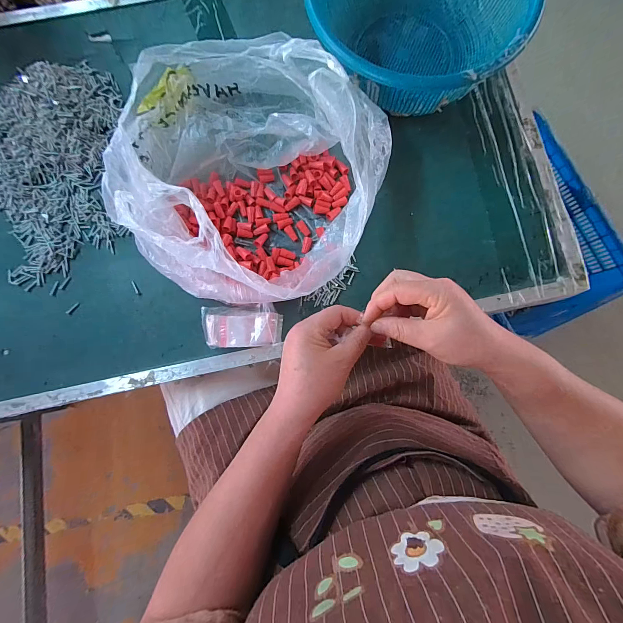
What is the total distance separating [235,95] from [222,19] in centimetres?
15.0

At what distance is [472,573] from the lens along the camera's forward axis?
16.9 cm

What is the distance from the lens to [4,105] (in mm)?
474

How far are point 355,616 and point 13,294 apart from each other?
54.2cm

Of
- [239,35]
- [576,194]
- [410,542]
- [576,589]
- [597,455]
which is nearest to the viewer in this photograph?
[576,589]

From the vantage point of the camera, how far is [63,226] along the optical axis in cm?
45.8

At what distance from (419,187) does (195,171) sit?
0.318 metres

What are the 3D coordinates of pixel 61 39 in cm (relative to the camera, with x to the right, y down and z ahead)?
(-38.6, -42.2, 49.7)

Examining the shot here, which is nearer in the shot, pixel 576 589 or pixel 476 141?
pixel 576 589

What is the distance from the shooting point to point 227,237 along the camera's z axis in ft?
1.424

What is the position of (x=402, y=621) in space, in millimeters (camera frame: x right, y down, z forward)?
(45, 152, 161)

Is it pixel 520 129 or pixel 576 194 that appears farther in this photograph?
pixel 576 194

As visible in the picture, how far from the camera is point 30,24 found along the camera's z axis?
1.654 ft

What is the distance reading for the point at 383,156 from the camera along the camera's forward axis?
40.1 centimetres

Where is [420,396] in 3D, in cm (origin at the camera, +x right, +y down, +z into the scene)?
(15.2, 11.8, 44.7)

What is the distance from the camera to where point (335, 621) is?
0.175m

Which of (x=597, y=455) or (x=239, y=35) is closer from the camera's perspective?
(x=597, y=455)

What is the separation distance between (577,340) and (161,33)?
5.169ft

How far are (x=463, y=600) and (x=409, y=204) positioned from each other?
0.427 meters

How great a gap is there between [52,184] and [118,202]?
0.206m

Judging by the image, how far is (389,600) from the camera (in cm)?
17.1

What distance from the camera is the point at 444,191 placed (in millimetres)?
455

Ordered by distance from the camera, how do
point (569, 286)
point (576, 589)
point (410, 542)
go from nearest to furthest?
point (576, 589) < point (410, 542) < point (569, 286)
